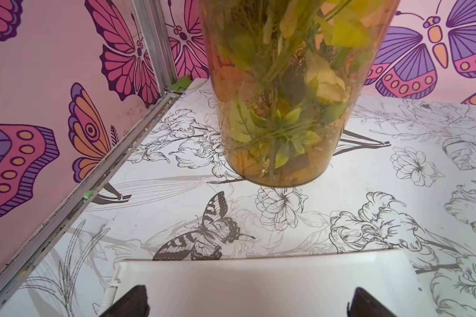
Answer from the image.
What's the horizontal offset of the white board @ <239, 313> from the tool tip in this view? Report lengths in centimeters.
0.7 cm left
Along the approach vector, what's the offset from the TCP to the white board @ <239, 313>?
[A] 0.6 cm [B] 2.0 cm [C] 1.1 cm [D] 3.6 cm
D
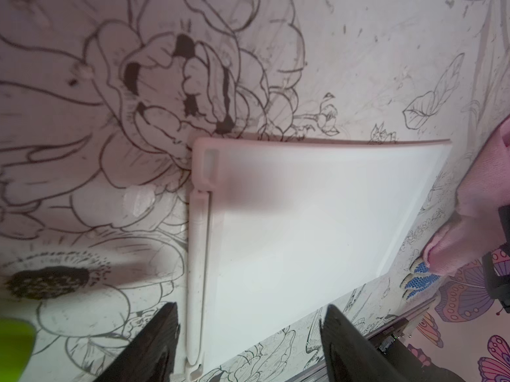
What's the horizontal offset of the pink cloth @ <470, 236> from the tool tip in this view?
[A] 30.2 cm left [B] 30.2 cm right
B
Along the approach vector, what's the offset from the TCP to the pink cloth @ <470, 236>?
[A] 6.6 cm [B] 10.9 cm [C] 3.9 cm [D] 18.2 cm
D
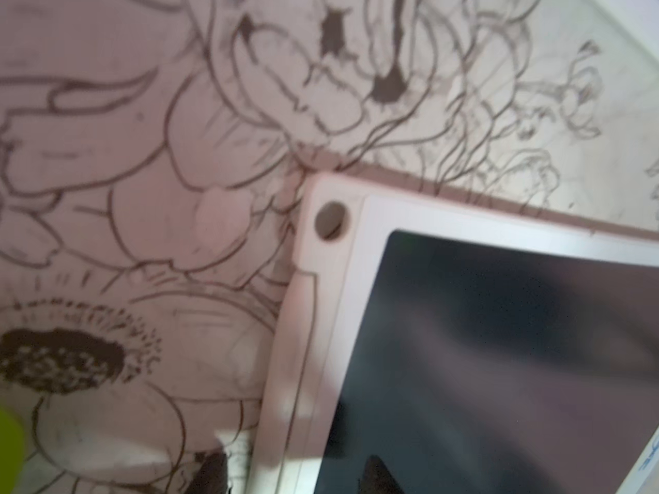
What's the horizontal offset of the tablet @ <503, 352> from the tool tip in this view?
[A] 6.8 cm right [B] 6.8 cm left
A
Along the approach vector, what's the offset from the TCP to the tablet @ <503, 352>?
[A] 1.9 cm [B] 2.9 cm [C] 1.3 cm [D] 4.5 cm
B
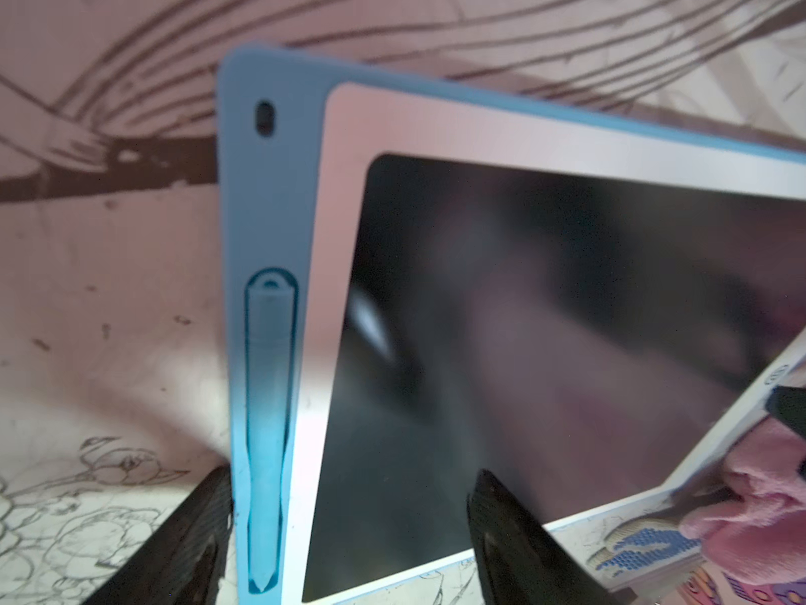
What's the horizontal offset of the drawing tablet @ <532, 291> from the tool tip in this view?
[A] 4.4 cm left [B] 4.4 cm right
B
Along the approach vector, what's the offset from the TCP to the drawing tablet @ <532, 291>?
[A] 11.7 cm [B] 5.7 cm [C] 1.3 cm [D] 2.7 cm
C
